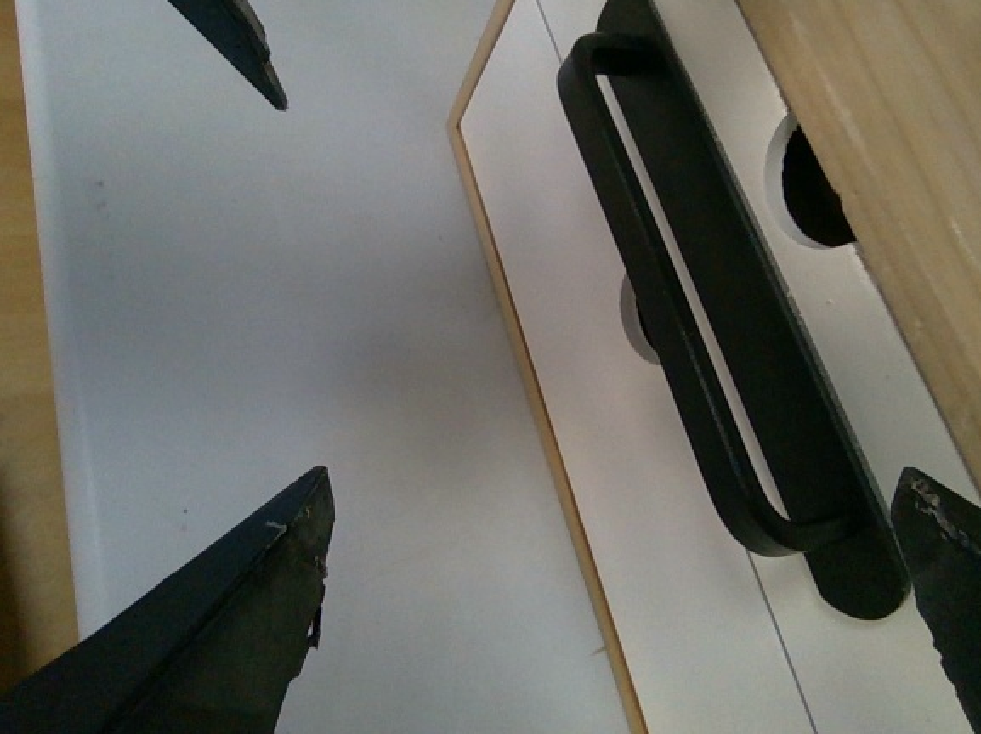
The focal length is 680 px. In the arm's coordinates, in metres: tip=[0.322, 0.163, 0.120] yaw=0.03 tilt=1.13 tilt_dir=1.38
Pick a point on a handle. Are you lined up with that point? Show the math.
Handle: pixel (731, 310)
Going straight down, the gripper lands at: (330, 647)
Offset right in the picture ≈ 0.073 m
Offset up in the picture ≈ 0.080 m
Picture right, in the arm's axes = (cos(yaw), sin(yaw)) = (cos(0.03), sin(0.03)) = (1.000, 0.030)
Picture up, in the arm's axes = (-sin(yaw), cos(yaw)) = (-0.030, 1.000)
Move = offset right × picture right + offset up × picture up = 0.073 × (1.000, 0.030) + 0.080 × (-0.030, 1.000) = (0.071, 0.082) m
Target = tip + move = (0.322, 0.163) + (0.071, 0.082) = (0.393, 0.245) m
Distance to move = √(0.071² + 0.082²) = 0.108 m
Lined up (within 0.02 m)? 0.108 ≥ 0.02, so no
